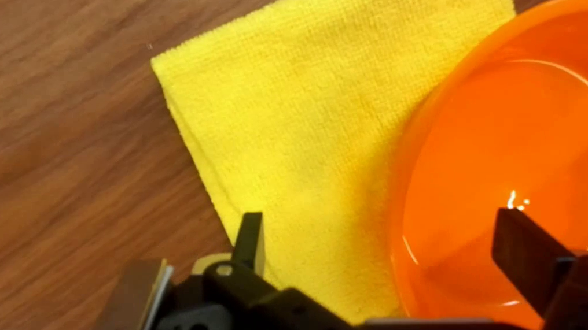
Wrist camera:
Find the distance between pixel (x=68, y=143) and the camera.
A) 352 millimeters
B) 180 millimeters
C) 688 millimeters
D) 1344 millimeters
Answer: B) 180 millimeters
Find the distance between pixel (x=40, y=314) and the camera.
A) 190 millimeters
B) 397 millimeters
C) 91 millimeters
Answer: A) 190 millimeters
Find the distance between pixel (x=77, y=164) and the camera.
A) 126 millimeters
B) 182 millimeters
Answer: B) 182 millimeters
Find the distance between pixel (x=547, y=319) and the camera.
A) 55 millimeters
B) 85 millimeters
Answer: B) 85 millimeters
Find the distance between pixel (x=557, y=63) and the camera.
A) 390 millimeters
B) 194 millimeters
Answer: B) 194 millimeters
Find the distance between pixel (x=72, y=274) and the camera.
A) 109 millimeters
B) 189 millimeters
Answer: B) 189 millimeters
